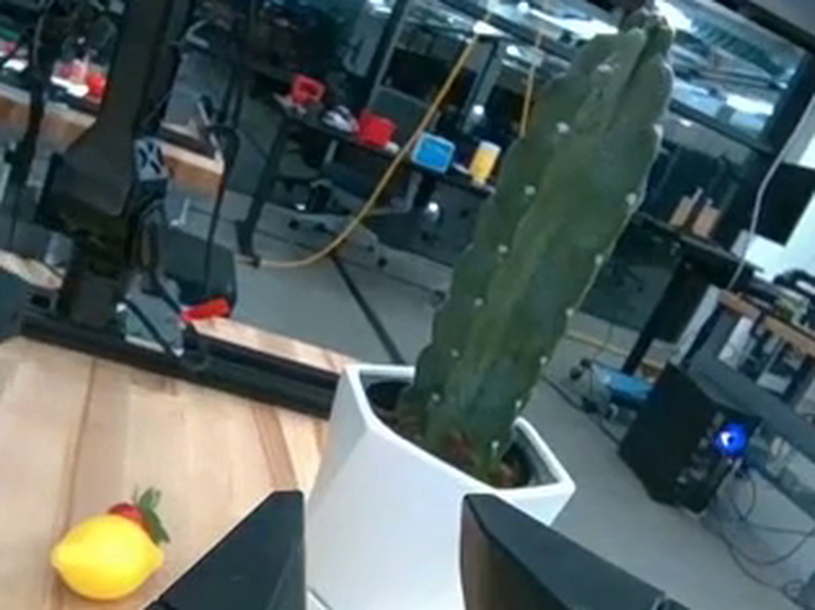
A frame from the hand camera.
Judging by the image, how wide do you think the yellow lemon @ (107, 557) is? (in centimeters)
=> My estimate is 4 centimeters.
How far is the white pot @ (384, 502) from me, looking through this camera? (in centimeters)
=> 44 centimeters, roughly.
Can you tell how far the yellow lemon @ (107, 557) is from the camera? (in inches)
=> 17 inches, roughly.
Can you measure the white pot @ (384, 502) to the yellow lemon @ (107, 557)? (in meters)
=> Looks like 0.14 meters.
